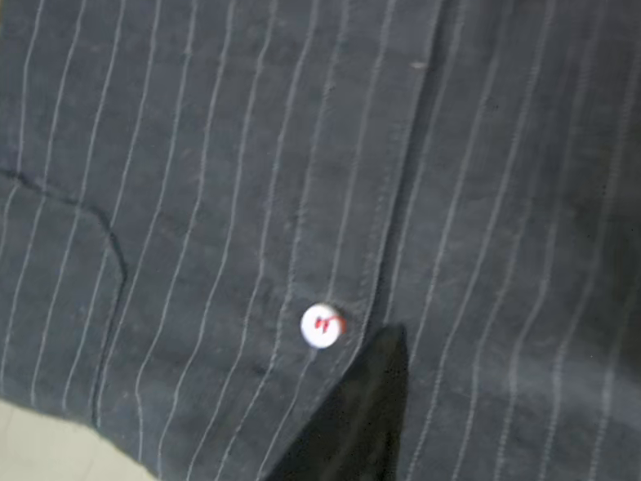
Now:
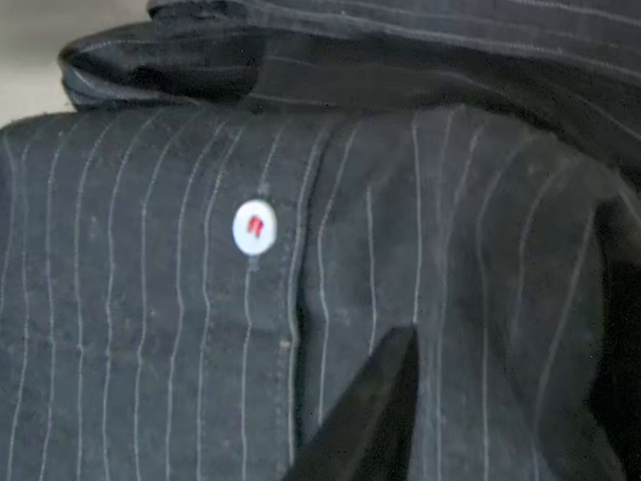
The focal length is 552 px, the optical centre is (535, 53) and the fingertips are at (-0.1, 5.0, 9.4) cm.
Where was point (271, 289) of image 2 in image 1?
[415, 12]
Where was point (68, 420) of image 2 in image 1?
[162, 120]
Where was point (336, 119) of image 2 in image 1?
out of view
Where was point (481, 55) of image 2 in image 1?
out of view
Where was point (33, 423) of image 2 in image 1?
[119, 120]
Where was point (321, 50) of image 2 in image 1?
out of view
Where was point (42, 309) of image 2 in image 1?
[145, 10]
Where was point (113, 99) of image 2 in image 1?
out of view
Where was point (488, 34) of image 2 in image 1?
out of view
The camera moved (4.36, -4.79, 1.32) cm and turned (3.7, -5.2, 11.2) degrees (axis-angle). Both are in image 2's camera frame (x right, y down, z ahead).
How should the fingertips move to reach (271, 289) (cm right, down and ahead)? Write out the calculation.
Match in image 1: (415, 12)
Lens distortion: small, but non-square pixels can throw off triangulation
Estimated depth ≈ 12.9 cm
Right of the camera ≈ -6.2 cm
Down from the camera ≈ 5.2 cm
Offset = (right, down, depth) − fingertips = (-6.2, 5.2, 12.9) − (-0.1, 5.0, 9.4) = (-6.1, 0.2, 3.5) cm
Between the fingers? no
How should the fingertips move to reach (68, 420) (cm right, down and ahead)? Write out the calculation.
Match in image 1: (162, 120)
Lens distortion: small, but non-square pixels can throw off triangulation
Estimated depth ≈ 15.1 cm
Right of the camera ≈ -12.8 cm
Down from the camera ≈ 9.5 cm
Offset = (right, down, depth) − fingertips = (-12.8, 9.5, 15.1) − (-0.1, 5.0, 9.4) = (-12.7, 4.5, 5.7) cm
Between the fingers? no
